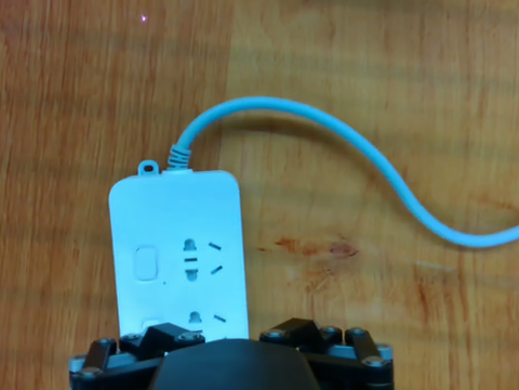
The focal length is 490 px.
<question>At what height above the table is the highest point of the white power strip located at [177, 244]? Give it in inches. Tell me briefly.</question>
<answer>The top of the white power strip located at [177, 244] is 1.2 inches above the table.</answer>
